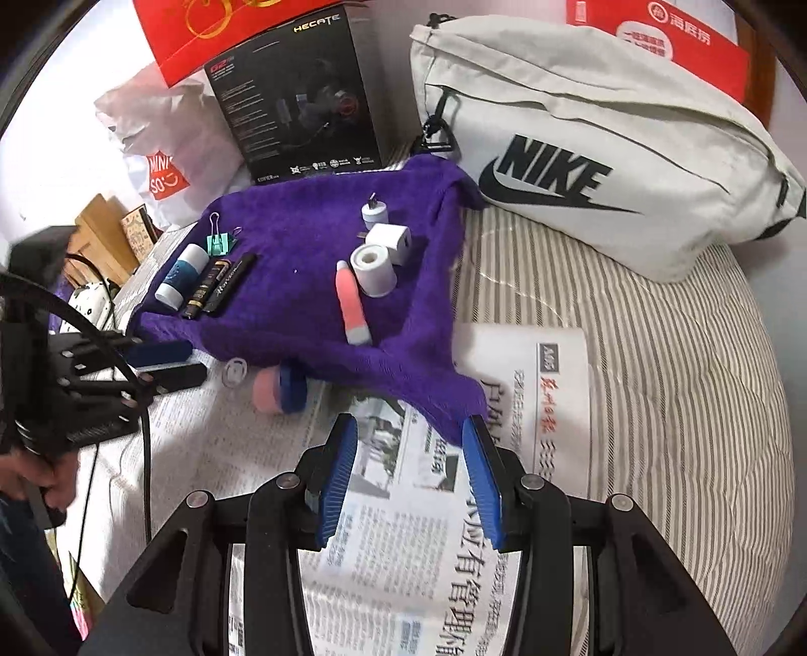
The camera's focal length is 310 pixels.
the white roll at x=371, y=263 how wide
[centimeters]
Looks like 2.8 centimeters.
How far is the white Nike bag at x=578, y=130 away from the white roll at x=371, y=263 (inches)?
Around 7.6 inches, point to point.
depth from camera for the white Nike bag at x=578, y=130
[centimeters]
Maybe 16.5 centimeters.
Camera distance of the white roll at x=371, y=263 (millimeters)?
Close to 229 millimeters.
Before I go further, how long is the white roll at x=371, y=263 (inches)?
I'd put the white roll at x=371, y=263 at 1.7 inches.
